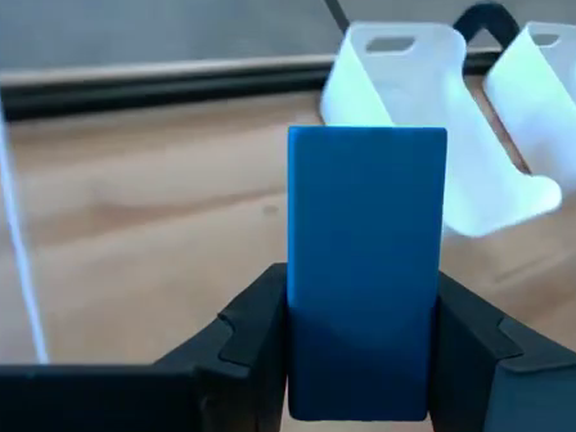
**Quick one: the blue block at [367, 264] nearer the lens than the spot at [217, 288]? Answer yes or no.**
Yes.

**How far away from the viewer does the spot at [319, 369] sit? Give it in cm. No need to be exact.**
8

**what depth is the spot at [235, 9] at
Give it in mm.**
1719

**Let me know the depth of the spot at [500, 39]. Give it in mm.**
512

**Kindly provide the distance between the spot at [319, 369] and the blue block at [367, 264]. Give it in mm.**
24

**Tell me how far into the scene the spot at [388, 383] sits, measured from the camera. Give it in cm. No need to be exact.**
8

